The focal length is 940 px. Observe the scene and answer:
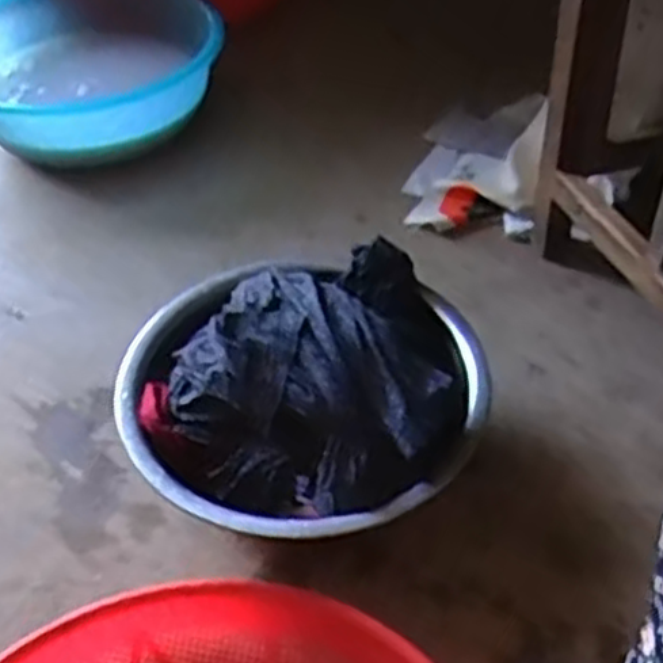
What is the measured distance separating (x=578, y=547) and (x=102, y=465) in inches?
18.70

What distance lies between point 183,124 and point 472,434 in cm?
75.7

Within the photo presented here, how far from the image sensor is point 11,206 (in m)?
1.28

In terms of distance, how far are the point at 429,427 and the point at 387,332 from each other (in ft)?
0.33

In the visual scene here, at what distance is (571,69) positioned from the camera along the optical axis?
1016mm

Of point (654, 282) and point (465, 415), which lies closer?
point (465, 415)

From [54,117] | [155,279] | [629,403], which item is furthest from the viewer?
[54,117]

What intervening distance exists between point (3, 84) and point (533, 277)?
33.03 inches

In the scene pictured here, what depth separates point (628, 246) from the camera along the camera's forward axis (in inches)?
39.21

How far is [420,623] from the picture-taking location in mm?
789

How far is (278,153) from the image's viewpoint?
1.32 metres

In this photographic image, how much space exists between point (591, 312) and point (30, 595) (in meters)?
0.68

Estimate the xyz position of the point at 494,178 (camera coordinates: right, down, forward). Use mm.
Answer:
(223, -210, 1274)

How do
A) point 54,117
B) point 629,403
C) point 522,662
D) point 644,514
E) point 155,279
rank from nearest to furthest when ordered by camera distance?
point 522,662
point 644,514
point 629,403
point 155,279
point 54,117

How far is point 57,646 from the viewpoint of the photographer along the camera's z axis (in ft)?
2.48

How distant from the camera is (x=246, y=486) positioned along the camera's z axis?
825 mm

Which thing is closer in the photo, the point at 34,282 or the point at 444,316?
the point at 444,316

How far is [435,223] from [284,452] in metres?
0.51

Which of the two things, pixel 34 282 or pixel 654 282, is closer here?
pixel 654 282

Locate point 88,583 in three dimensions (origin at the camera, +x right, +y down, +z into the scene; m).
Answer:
(-0.217, 0.226, 0.847)

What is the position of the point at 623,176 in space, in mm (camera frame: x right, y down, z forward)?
(366, -194, 1162)

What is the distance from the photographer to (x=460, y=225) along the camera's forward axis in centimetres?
123.3

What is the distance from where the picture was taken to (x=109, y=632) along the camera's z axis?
76.8 cm
